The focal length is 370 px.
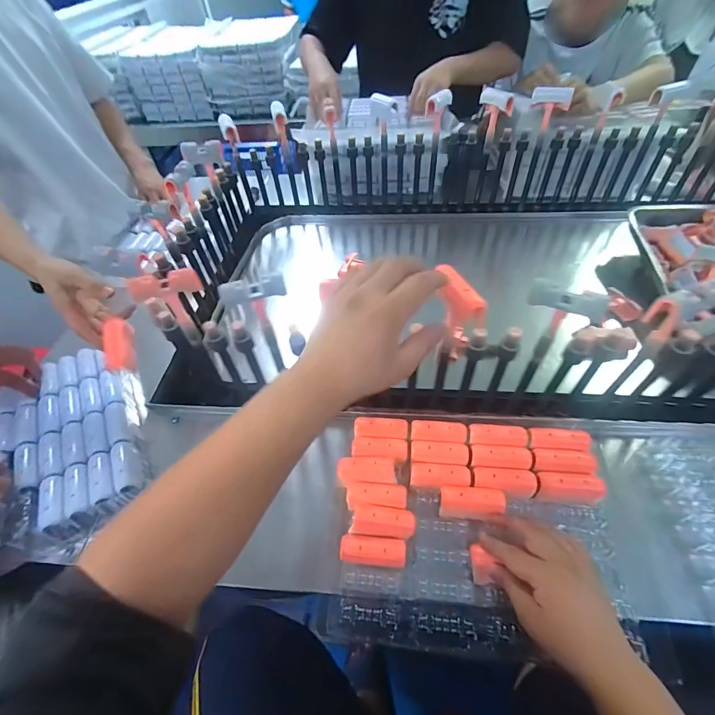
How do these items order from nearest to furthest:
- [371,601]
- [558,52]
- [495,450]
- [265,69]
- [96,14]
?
[371,601], [495,450], [558,52], [265,69], [96,14]

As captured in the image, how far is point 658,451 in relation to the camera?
0.495 m

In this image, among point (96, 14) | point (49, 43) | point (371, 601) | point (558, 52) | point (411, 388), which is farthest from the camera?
point (96, 14)

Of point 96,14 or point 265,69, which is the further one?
point 96,14

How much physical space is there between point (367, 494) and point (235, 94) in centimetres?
189.4

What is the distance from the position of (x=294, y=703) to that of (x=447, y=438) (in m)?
0.475

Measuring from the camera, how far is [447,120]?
888 millimetres

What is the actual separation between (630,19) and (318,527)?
1460 mm

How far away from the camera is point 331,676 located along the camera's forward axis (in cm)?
60.3

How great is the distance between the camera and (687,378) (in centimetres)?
47.2

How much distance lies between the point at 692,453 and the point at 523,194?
2.211ft

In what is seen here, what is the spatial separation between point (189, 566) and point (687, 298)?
19.85 inches

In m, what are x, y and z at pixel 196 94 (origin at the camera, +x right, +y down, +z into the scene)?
(-0.730, -1.187, 1.653)

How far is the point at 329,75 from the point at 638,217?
807mm

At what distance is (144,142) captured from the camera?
5.791 ft

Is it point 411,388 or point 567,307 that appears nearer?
point 567,307

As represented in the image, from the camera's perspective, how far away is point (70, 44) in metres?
0.824

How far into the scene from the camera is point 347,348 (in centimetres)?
28.9

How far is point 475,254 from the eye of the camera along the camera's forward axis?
40.37 inches

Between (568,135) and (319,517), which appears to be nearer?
(319,517)

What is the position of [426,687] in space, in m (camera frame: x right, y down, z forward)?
(0.151, 0.722, 0.802)

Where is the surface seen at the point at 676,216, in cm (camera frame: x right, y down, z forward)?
(65.2, -28.9, 74.7)

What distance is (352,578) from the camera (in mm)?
422
